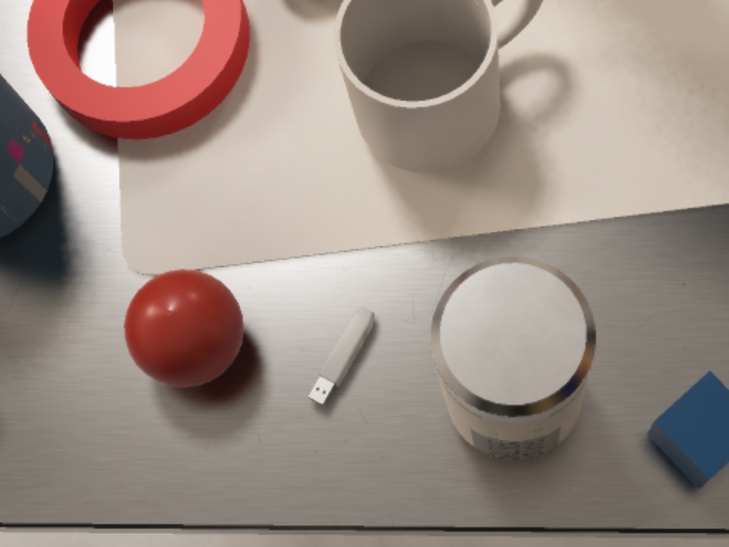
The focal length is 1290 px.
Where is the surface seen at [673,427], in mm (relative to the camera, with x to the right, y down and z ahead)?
(139, 69, 577)

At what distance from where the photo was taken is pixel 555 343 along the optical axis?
1.661ft

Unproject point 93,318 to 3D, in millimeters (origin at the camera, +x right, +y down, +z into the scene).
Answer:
(-137, 23, 661)

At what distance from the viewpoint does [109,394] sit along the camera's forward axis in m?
0.649

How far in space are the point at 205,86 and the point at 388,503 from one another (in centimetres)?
23.1

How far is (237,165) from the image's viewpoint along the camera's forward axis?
0.675m

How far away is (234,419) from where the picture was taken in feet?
2.093

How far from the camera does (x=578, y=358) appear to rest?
503mm

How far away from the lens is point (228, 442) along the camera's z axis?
635 millimetres

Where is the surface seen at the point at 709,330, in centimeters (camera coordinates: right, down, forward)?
(16.9, 2.8, 62.3)

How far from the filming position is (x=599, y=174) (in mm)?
651

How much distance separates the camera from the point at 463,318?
513 mm

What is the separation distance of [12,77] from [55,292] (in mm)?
127

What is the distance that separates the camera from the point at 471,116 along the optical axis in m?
0.615
